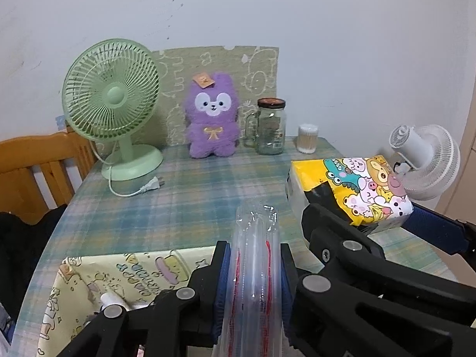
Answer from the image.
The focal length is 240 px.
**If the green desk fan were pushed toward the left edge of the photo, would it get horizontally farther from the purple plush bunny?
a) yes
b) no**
a

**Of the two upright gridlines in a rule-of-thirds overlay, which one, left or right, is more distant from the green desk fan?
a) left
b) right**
b

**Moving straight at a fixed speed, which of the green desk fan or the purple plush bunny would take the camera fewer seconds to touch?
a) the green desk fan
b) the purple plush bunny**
a

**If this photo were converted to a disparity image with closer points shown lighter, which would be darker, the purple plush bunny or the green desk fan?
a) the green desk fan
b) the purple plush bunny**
b

